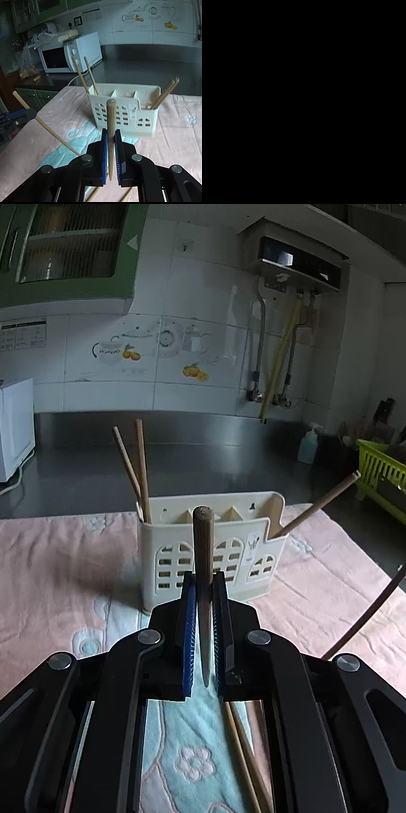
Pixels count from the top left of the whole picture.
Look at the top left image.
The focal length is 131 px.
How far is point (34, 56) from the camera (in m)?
1.085
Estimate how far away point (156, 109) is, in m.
0.312
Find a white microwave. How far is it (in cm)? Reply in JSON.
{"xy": [68, 55], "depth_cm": 82.8}
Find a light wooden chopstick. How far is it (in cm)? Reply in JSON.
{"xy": [110, 121], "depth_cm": 10.3}
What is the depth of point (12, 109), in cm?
112.2
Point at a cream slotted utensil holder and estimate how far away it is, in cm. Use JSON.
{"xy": [126, 118], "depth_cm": 35.1}
